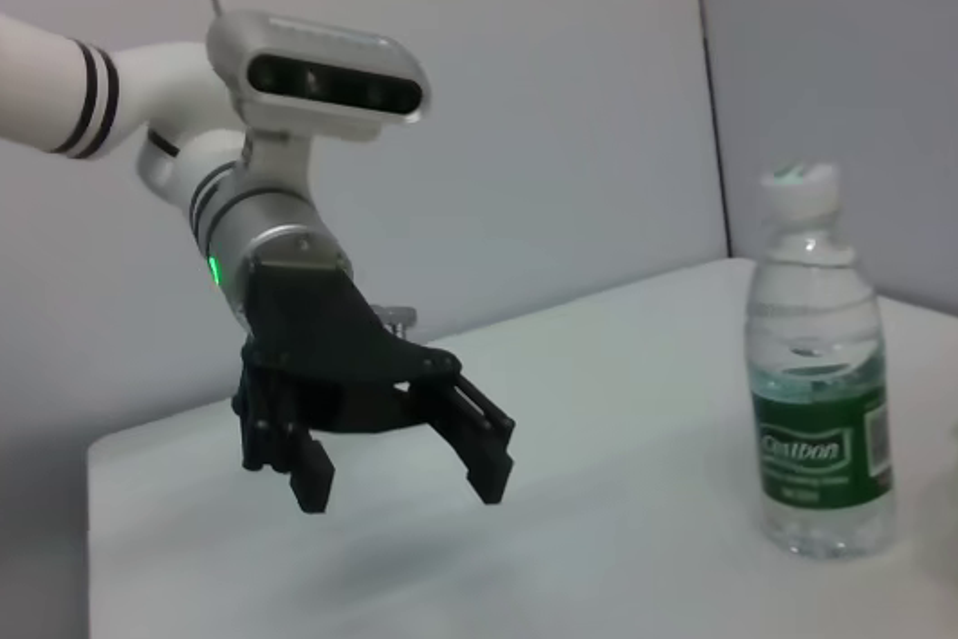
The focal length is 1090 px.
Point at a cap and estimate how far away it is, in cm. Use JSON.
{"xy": [803, 192], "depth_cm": 45.2}
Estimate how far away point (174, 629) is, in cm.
56.8
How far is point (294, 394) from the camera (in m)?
0.41
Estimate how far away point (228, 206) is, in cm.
48.6
